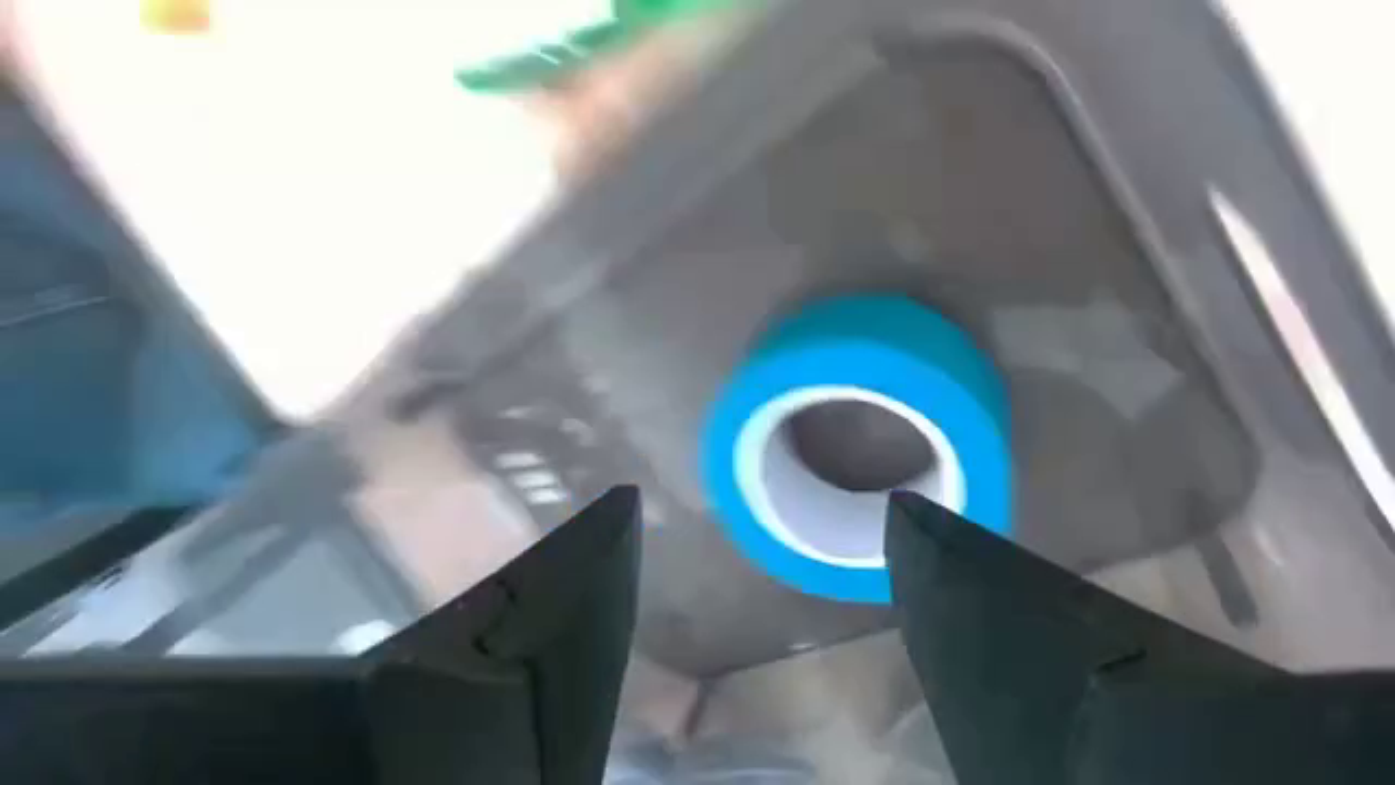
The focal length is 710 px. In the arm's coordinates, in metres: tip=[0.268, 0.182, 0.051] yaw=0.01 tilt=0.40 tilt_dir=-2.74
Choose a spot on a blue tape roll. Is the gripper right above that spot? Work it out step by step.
Blue tape roll: at (875, 349)
Going straight down, the gripper lands at: (818, 410)
Error right in the picture ≈ 0.009 m
Error up in the picture ≈ 0.014 m
Picture right, in the arm's axes = (cos(yaw), sin(yaw)) = (cos(0.01), sin(0.01)) = (1.000, 0.010)
Picture up, in the arm's axes = (-sin(yaw), cos(yaw)) = (-0.010, 1.000)
Move = error right × picture right + error up × picture up = 0.009 × (1.000, 0.010) + 0.014 × (-0.010, 1.000) = (0.009, 0.014) m
Target = tip + move = (0.268, 0.182) + (0.009, 0.014) = (0.277, 0.196) m
Length of the move = √(0.009² + 0.014²) = 0.017 m
Lined up (within 0.02 m)? 0.017 < 0.02, so yes
